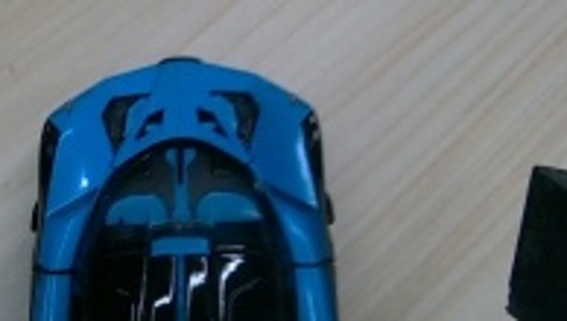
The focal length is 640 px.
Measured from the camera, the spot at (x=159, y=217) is 12.7 cm away.
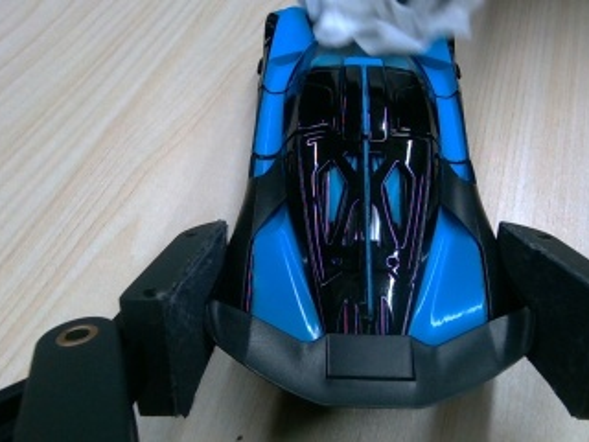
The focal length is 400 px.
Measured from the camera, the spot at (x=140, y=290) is 6.7 cm away.
